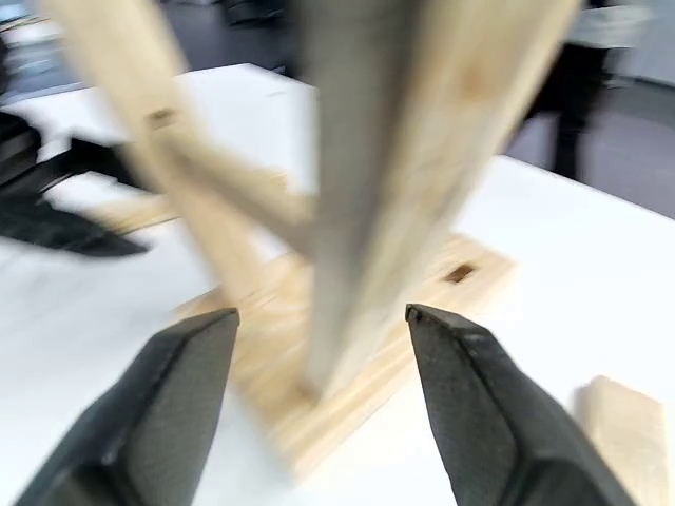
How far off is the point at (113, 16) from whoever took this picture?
12.7 cm.
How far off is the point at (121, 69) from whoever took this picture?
13.7 cm.
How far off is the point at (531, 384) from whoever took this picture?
6.1 cm.
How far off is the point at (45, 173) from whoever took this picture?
19.3 cm.
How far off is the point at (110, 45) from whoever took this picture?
13.1 cm.
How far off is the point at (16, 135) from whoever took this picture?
17.6 cm.
